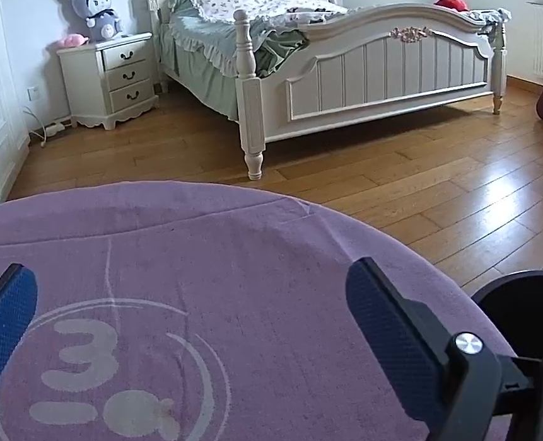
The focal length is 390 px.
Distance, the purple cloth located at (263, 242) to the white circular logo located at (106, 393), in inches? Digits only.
6.5

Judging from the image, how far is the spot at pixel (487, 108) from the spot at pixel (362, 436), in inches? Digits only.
109.2

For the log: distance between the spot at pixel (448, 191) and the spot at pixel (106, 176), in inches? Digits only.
61.3

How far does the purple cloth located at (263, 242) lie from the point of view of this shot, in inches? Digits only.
12.1

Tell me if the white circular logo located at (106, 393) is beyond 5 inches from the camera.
Yes

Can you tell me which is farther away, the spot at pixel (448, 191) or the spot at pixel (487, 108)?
spot at pixel (487, 108)

